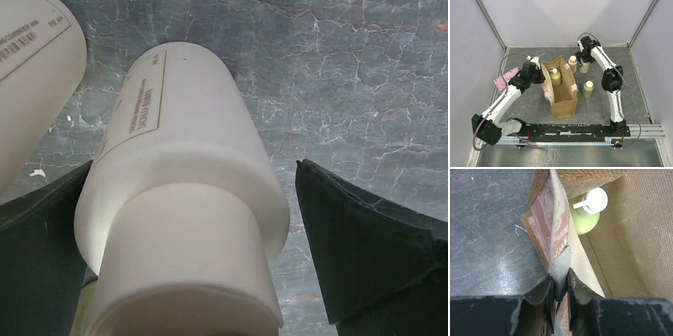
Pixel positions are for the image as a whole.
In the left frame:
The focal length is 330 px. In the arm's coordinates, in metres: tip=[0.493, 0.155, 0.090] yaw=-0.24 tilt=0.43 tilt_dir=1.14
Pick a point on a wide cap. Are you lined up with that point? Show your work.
Wide cap: pixel (185, 247)
Spot straight below the gripper: (190, 107)
Gap right in the picture ≈ -0.008 m
Gap up in the picture ≈ 0.025 m (measured in the arm's xy plane; from this camera angle, the point appears below the landing spot)
Picture right, in the arm's axes = (cos(yaw), sin(yaw)) = (cos(-0.24), sin(-0.24)) = (0.971, -0.238)
Picture up, in the arm's axes = (-sin(yaw), cos(yaw)) = (0.238, 0.971)
Move = gap right · picture right + gap up · picture up = -0.008 · (0.971, -0.238) + 0.025 · (0.238, 0.971) = (-0.002, 0.026) m
New position = tip + move = (0.493, 0.155) + (-0.002, 0.026) = (0.491, 0.181) m
Distance to move = √((-0.002)² + 0.026²) = 0.026 m
Lined up (within 0.02 m)? 0.026 ≥ 0.02, so no
